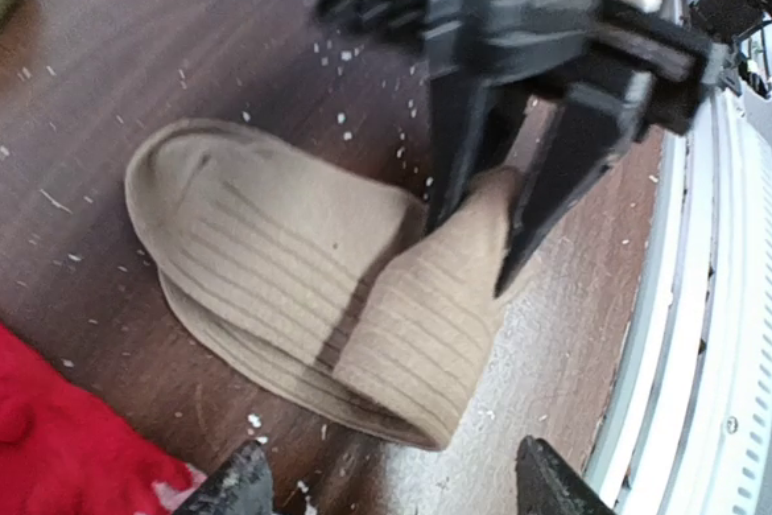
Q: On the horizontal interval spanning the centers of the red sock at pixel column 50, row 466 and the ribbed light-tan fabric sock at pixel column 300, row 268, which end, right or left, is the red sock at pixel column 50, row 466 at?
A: left
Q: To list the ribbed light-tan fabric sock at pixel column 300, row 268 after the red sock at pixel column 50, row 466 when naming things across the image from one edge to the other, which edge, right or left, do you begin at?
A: left
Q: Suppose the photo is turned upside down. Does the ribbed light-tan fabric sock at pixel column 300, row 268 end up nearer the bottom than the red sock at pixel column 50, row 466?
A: yes
